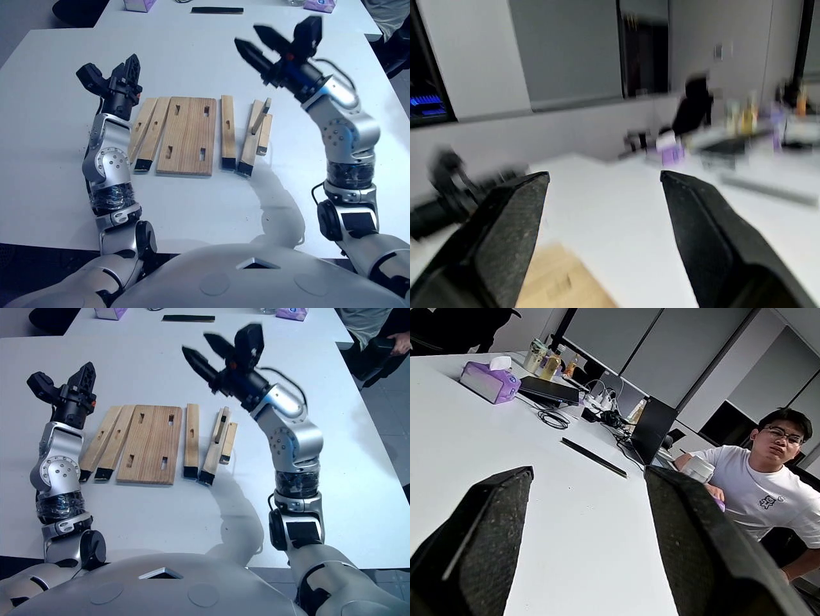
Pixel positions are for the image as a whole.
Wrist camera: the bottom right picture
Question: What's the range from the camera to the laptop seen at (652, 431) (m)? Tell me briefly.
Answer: The laptop seen at (652, 431) sits 0.942 m from the camera.

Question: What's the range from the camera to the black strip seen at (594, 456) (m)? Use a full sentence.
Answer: The black strip seen at (594, 456) sits 0.654 m from the camera.

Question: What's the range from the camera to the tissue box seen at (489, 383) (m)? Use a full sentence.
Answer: The tissue box seen at (489, 383) sits 0.530 m from the camera.

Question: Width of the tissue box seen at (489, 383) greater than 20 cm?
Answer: nope

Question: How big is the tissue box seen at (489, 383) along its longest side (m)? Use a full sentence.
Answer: In the real world, the longest dimension of the tissue box seen at (489, 383) is about 0.131 m.

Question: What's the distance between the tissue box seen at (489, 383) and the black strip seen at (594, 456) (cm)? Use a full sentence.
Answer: The vector from the tissue box seen at (489, 383) to the black strip seen at (594, 456) has a length of 31.5 cm.

